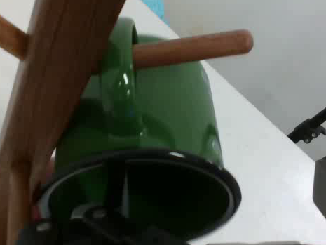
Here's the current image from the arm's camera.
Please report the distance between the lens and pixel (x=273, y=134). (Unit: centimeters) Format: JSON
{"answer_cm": 69.6}

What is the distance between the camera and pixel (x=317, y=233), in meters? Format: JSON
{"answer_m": 0.609}

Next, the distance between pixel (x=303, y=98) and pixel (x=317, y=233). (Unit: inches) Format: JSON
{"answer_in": 20.2}

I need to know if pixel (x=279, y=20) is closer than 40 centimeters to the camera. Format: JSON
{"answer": false}

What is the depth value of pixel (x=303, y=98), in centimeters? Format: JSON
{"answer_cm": 105.7}

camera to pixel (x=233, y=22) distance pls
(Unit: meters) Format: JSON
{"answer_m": 0.988}

